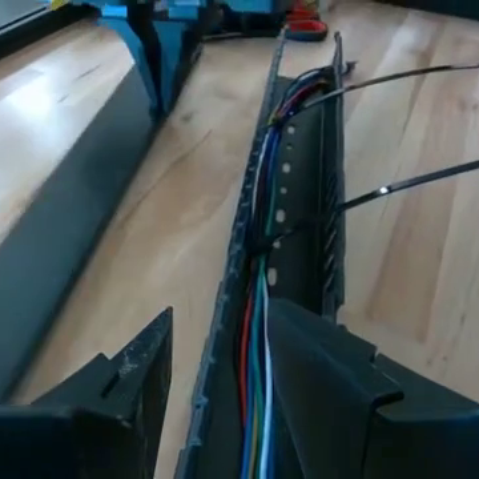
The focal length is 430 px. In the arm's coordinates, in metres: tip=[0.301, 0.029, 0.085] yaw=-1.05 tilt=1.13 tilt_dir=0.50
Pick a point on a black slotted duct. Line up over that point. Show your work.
Black slotted duct: pixel (306, 200)
Spot straight below the gripper: (200, 443)
Offset right in the picture ≈ 0.072 m
Offset up in the picture ≈ 0.150 m
Picture right, in the arm's axes = (cos(yaw), sin(yaw)) = (cos(-1.05), sin(-1.05)) = (0.498, -0.867)
Picture up, in the arm's axes = (-sin(yaw), cos(yaw)) = (0.867, 0.498)
Move = offset right × picture right + offset up × picture up = 0.072 × (0.498, -0.867) + 0.150 × (0.867, 0.498) = (0.166, 0.012) m
Target = tip + move = (0.301, 0.029) + (0.166, 0.012) = (0.467, 0.041) m
Length of the move = √(0.166² + 0.012²) = 0.166 m
Lined up before moving (within 0.02 m)? 0.166 ≥ 0.02, so no
